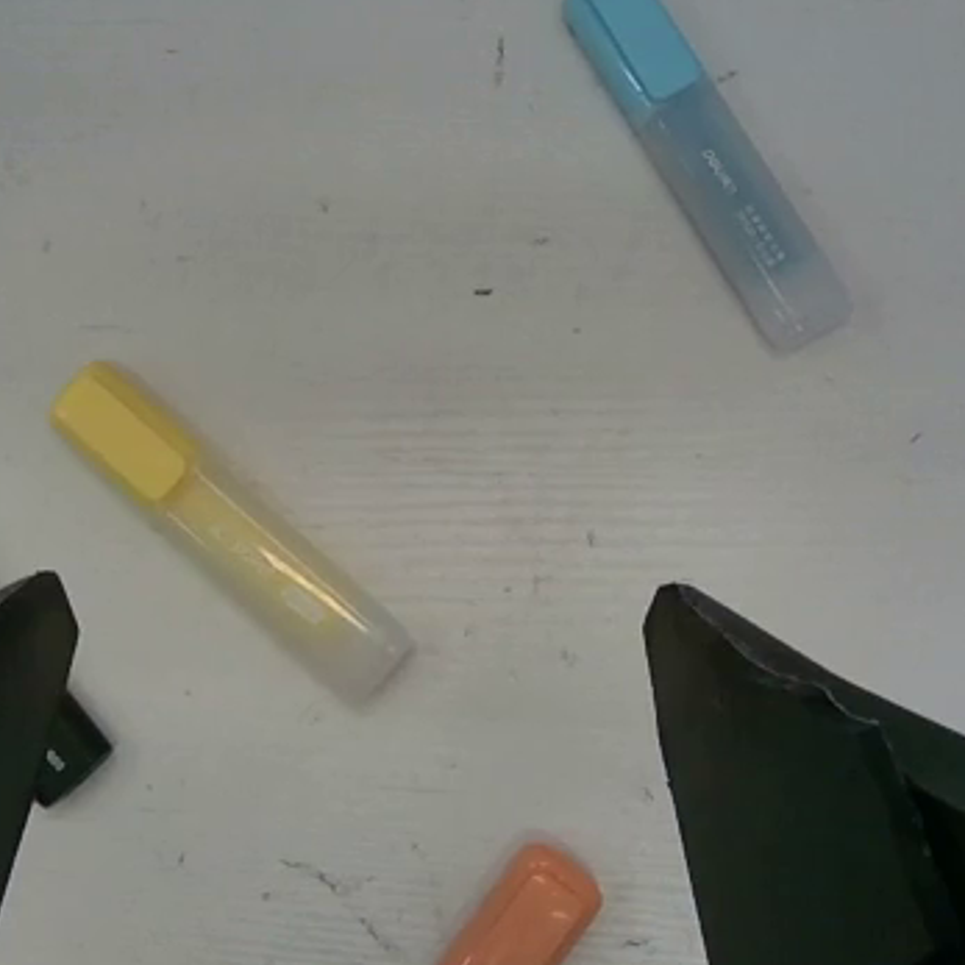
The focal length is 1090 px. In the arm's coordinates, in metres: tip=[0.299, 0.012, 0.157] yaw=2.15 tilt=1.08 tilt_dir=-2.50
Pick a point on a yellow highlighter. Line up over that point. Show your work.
Yellow highlighter: at (329, 624)
Where the gripper would land: (436, 654)
Error right in the picture ≈ -0.027 m
Error up in the picture ≈ 0.007 m
Picture right, in the arm's axes = (cos(yaw), sin(yaw)) = (cos(2.15), sin(2.15)) = (-0.547, 0.837)
Picture up, in the arm's axes = (-sin(yaw), cos(yaw)) = (-0.837, -0.547)
Move = error right * picture right + error up * picture up = -0.027 * (-0.547, 0.837) + 0.007 * (-0.837, -0.547) = (0.009, -0.026) m
New position = tip + move = (0.299, 0.012) + (0.009, -0.026) = (0.308, -0.014) m
Distance to move = sqrt(0.009^2 + (-0.026)^2) = 0.028 m
Lined up before moving (within 0.02 m)? 0.028 >= 0.02, so no
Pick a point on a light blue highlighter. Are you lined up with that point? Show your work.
Light blue highlighter: at (730, 196)
Where the gripper would land: (436, 654)
Error right in the picture ≈ 0.079 m
Error up in the picture ≈ 0.118 m
Picture right, in the arm's axes = (cos(yaw), sin(yaw)) = (cos(2.15), sin(2.15)) = (-0.547, 0.837)
Picture up, in the arm's axes = (-sin(yaw), cos(yaw)) = (-0.837, -0.547)
Move = error right * picture right + error up * picture up = 0.079 * (-0.547, 0.837) + 0.118 * (-0.837, -0.547) = (-0.142, 0.002) m
New position = tip + move = (0.299, 0.012) + (-0.142, 0.002) = (0.157, 0.014) m
Distance to move = sqrt((-0.142)^2 + 0.002^2) = 0.142 m
Lined up (within 0.02 m)? 0.142 >= 0.02, so no
